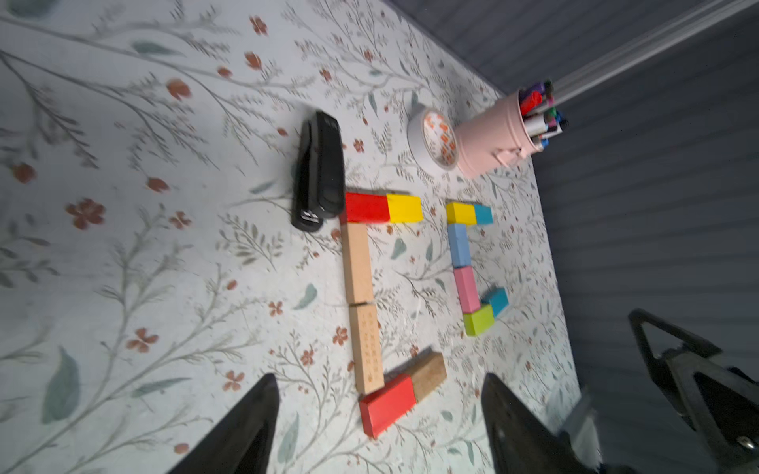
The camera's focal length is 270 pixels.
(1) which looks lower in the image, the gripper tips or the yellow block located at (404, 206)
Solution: the gripper tips
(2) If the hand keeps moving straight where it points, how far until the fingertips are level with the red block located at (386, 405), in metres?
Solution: 0.097 metres
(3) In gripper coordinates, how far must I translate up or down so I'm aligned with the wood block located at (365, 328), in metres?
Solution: 0.103 metres down
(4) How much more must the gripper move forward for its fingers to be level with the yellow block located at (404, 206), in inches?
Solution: 9.5 inches
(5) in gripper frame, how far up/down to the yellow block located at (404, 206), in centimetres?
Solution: 2.8 centimetres down
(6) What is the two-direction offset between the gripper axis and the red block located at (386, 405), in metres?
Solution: 0.007 metres right and 0.164 metres down
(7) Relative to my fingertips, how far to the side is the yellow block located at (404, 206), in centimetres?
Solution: 3.2 centimetres right
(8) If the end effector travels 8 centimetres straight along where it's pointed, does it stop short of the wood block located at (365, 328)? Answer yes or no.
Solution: yes
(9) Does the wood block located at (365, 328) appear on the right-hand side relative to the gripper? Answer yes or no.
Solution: no
